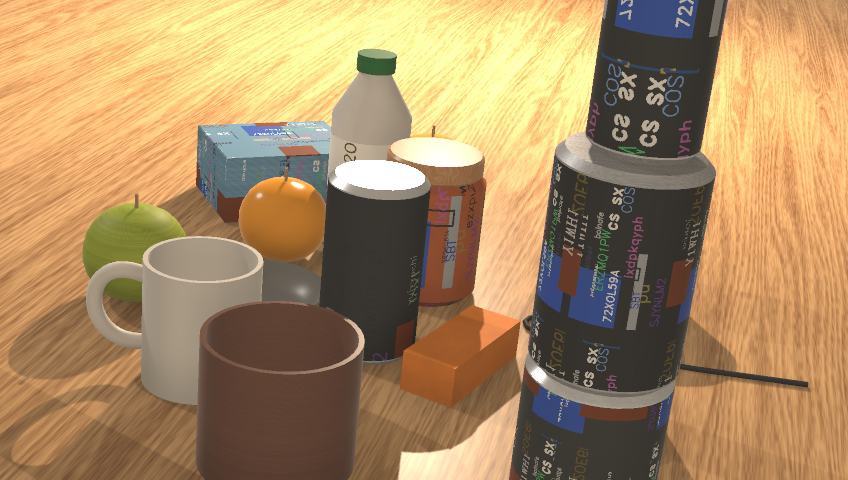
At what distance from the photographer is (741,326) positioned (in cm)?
96.9

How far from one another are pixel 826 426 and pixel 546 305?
313 mm

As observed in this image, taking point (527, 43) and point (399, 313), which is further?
point (527, 43)

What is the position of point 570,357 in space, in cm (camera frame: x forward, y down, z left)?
(60.6, 5.4, -6.8)

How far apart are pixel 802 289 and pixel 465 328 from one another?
0.335 metres

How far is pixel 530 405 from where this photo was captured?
2.084 feet

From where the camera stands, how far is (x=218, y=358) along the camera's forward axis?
67.9cm

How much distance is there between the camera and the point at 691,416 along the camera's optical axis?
2.730ft

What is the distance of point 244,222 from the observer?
0.976m

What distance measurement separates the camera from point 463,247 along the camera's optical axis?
3.067ft

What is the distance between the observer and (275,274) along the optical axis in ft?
3.097

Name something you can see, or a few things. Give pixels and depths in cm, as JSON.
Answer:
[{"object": "can", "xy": [618, 269], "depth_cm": 58.3}]

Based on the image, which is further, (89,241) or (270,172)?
(270,172)

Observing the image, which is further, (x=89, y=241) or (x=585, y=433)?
(x=89, y=241)

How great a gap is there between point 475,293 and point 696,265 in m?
0.388

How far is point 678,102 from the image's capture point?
570 mm

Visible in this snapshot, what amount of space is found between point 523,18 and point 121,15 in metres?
0.584

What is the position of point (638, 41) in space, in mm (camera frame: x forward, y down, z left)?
(562, -85, -92)
